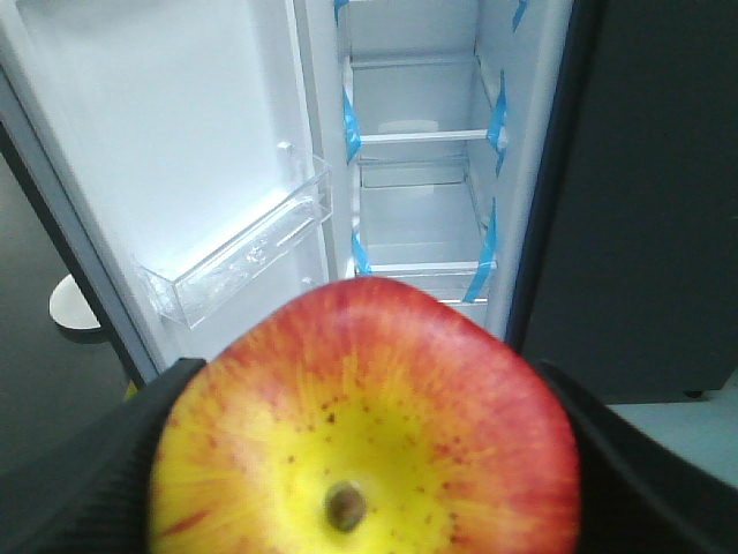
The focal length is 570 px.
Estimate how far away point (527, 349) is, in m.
1.191
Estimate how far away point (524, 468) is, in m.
0.082
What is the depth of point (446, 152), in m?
1.465
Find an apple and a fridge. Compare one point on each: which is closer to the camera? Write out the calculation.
Apple: at (367, 424), depth ≈ 8.7 cm
Fridge: at (224, 156), depth ≈ 70.3 cm
Comparison: 8.7 < 70.3
Closer: apple
